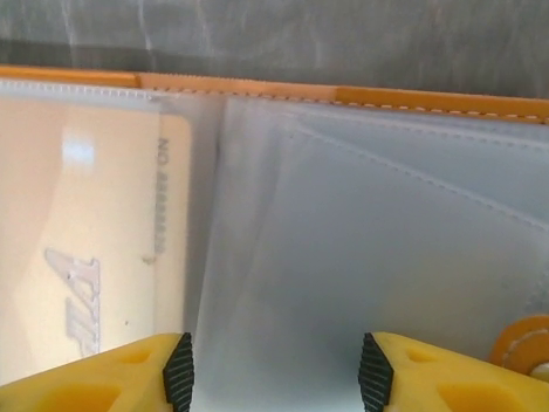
Input: how far r the fingers from the pale credit card at (86, 184)
Report lengths in metres. No need to be exact.
Output: 0.06 m.
